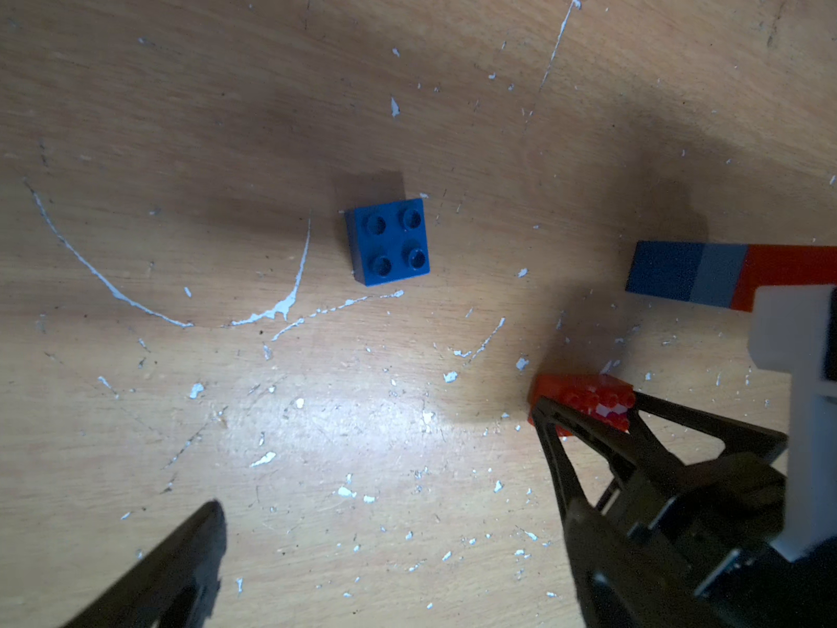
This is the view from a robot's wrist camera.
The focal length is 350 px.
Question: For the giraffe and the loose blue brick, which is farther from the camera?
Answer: the giraffe

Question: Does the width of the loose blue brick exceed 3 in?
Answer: no

